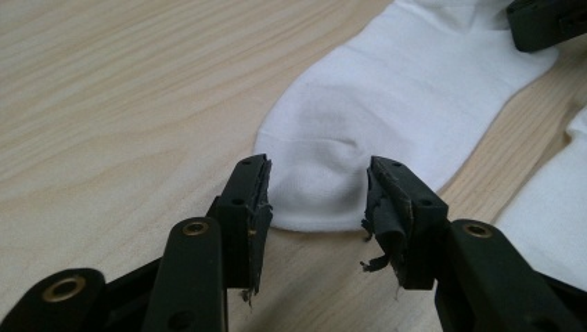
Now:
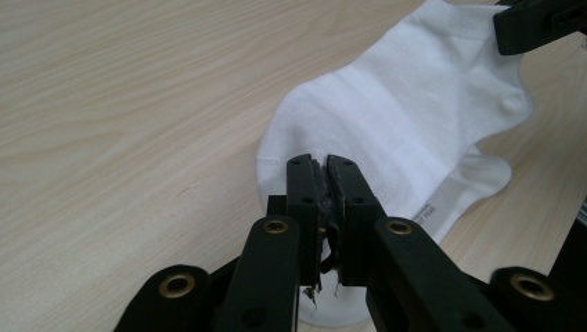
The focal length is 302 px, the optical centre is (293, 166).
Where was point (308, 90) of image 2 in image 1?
moved
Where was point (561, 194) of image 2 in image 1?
out of view
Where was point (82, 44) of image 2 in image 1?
[116, 15]
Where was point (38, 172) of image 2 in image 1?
[62, 222]
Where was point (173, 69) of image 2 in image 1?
[246, 47]
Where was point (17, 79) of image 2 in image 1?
[29, 70]
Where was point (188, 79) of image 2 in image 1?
[270, 61]
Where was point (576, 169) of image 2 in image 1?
out of view
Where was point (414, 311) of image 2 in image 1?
on the gripper
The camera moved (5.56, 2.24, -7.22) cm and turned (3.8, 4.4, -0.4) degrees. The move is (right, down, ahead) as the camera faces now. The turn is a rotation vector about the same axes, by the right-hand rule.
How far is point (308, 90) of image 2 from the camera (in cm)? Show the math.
Same point in image 1: it moved, so can't triangulate
Depth by eye ≈ 12.8 cm
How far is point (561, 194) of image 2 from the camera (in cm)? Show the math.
Same point in image 1: out of view, so can't triangulate
Depth by eye ≈ 22.3 cm
